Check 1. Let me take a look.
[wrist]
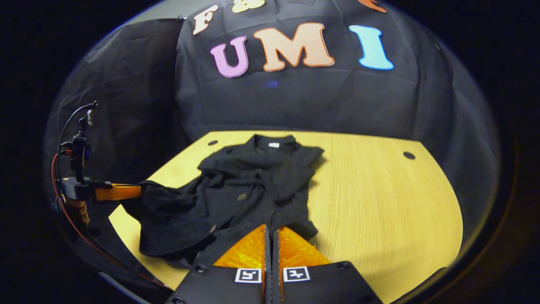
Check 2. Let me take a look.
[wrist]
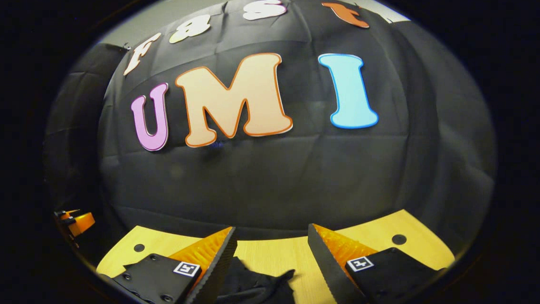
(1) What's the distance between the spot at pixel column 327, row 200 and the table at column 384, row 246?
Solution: 10 inches.
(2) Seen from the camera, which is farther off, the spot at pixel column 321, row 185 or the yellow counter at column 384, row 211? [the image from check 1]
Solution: The spot at pixel column 321, row 185.
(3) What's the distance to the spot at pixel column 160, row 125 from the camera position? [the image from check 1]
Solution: 38 inches.
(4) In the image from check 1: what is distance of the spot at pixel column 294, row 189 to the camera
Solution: 12 inches.
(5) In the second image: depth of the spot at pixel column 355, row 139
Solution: 17 inches.
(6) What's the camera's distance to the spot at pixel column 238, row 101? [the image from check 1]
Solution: 36 inches.
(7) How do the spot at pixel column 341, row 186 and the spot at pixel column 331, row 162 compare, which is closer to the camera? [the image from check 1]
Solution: The spot at pixel column 341, row 186.
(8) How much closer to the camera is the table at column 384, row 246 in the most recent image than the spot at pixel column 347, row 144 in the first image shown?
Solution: 11 inches.
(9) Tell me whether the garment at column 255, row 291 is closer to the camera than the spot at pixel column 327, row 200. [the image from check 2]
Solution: Yes.
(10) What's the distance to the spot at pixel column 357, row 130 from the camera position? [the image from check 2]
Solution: 16 inches.
